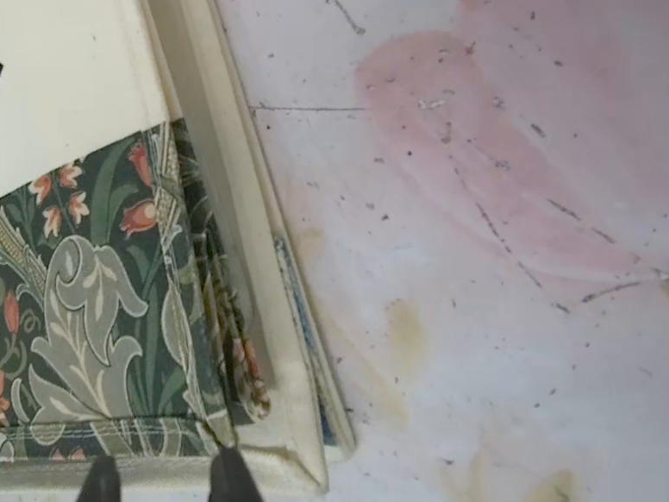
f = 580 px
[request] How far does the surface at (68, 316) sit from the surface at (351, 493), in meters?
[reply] 0.118m
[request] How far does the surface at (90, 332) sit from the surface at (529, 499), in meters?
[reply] 0.148m
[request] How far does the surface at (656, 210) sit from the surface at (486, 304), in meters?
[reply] 0.050m
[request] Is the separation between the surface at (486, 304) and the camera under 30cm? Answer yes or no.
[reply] yes
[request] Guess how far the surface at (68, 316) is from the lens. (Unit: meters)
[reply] 0.208m
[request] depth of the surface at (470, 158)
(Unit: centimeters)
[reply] 19.8cm
